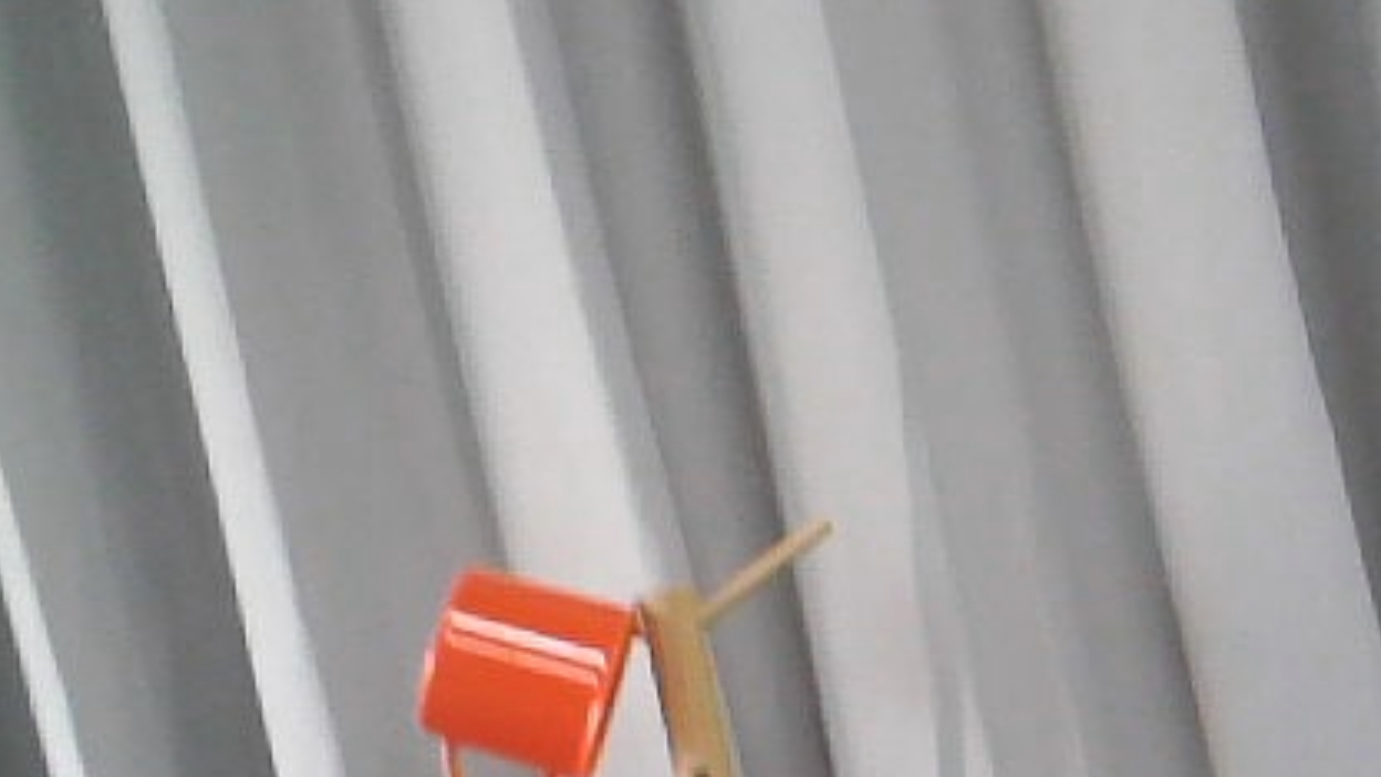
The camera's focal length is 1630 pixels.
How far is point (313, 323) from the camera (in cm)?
79.0
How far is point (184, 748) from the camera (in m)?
0.836
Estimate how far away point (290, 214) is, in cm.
78.3
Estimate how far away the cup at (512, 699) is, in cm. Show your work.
Physical size ≈ 7.1 cm
Edge pixels: (424, 674), (606, 727)
Size in pixels = √((606 - 424)² + (727 - 674)²) = 190 px
Depth = focal length · physical size / size in pixels = 1630 · 7.1 / 190 = 60.9 cm
